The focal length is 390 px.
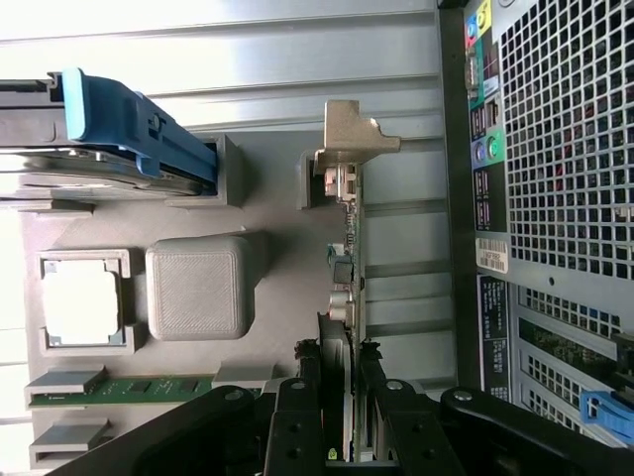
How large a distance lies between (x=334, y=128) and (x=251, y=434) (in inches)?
3.66

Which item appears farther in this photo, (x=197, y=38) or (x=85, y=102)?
(x=197, y=38)

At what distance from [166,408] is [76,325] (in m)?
0.076

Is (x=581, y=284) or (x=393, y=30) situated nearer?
(x=581, y=284)

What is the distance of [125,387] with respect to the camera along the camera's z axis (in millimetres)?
239

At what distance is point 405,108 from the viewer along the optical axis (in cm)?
24.9

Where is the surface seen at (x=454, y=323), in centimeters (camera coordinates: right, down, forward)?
(8.8, 5.1, 24.8)

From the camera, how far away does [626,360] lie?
5.03 inches

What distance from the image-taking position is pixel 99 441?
242mm

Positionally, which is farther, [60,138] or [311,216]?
[311,216]

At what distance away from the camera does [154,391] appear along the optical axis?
23.4cm

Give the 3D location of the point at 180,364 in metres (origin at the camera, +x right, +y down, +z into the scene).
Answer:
(-0.087, 0.079, 0.251)

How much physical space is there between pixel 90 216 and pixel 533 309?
0.889 ft

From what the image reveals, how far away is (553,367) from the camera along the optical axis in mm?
202

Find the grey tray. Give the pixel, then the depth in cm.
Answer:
(276, 197), 24.7 cm

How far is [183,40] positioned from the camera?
245mm

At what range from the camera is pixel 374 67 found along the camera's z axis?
0.247 m

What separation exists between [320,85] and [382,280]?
131 mm
